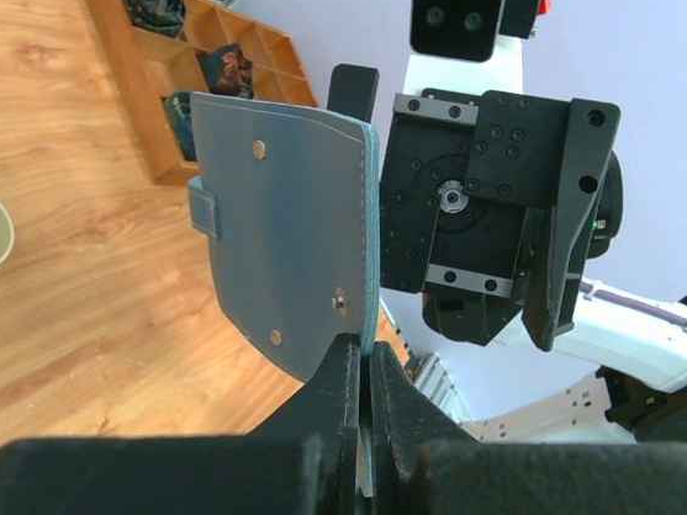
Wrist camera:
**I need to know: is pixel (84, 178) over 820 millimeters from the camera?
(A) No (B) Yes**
(A)

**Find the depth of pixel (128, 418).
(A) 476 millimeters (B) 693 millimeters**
(A)

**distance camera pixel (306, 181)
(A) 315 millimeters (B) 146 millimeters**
(B)

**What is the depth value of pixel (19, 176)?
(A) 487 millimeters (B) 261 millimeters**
(A)

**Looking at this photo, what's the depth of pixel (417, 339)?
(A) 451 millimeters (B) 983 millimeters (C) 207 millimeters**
(B)

